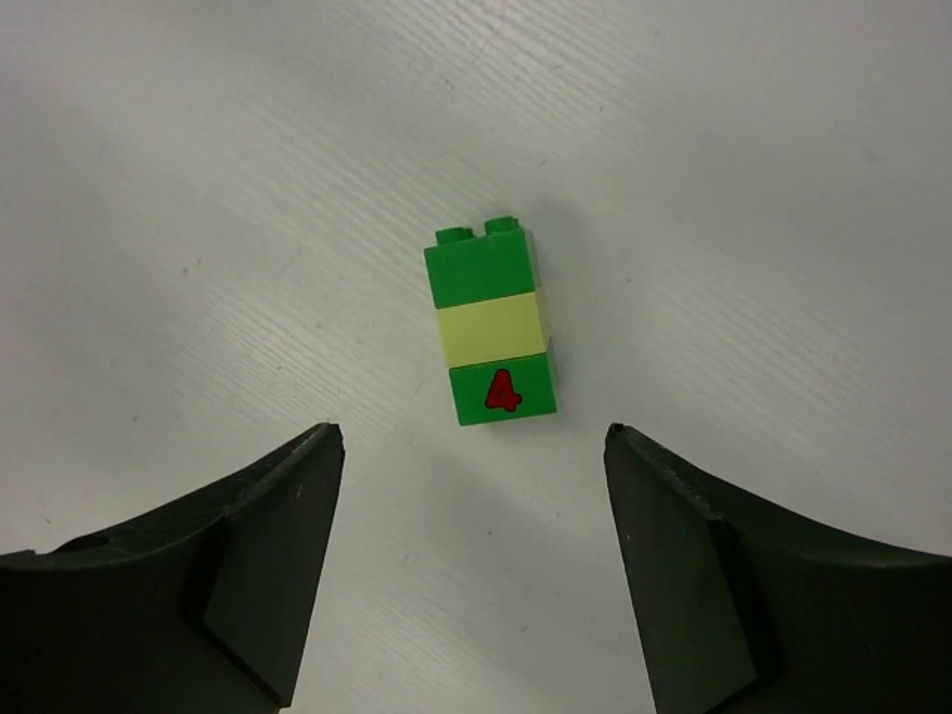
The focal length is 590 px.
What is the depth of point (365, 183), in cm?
20.9
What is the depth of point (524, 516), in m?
0.223
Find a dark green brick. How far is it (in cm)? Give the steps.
Pixel: (470, 268)
Edges: (427, 271), (529, 252)
Apparent size = sqrt((529 - 427)^2 + (271 - 252)^2) = 104 px
True size: about 3.2 cm
Depth = focal length * true size / apparent size = 590 * 3.2 / 104 = 18.2 cm
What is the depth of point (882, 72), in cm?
17.5
